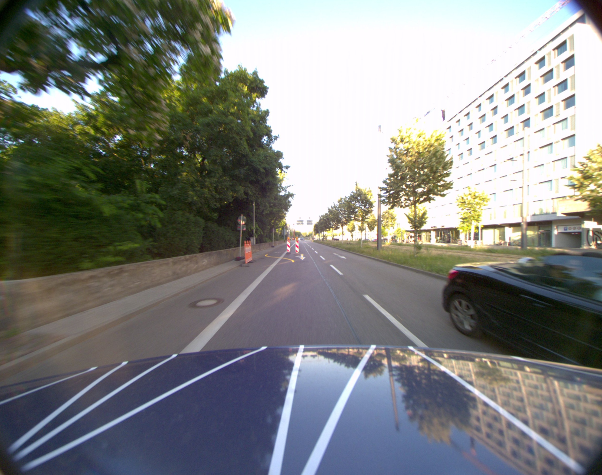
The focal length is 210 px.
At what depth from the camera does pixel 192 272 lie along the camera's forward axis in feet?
27.8

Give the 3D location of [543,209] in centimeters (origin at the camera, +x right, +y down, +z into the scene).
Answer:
(3762, -474, 3295)

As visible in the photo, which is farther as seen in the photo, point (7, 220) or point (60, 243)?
point (60, 243)

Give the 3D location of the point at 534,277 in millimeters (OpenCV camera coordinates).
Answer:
(2845, 460, 2591)

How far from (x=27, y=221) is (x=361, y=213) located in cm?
2014

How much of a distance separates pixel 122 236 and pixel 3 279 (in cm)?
253

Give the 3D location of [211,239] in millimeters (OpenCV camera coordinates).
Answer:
(-5972, -5, 13862)

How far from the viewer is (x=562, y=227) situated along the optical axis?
107 feet

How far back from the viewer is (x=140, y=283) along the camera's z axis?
5.72m

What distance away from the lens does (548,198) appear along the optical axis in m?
32.3

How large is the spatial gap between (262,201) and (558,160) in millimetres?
44571

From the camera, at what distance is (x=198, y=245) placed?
11.9m

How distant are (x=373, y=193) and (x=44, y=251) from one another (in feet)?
72.0

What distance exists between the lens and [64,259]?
4761 millimetres

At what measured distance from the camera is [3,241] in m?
4.02

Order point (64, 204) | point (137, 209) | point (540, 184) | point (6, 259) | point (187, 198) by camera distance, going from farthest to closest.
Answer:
point (540, 184)
point (187, 198)
point (137, 209)
point (64, 204)
point (6, 259)

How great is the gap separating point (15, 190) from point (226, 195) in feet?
29.4

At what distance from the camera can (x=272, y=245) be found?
107 ft

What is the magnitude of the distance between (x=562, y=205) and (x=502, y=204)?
12.1 m

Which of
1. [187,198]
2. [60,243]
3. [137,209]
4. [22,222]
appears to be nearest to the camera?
[22,222]

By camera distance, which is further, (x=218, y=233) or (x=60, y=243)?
(x=218, y=233)

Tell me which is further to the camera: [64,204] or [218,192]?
[218,192]

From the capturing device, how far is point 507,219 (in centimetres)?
3867
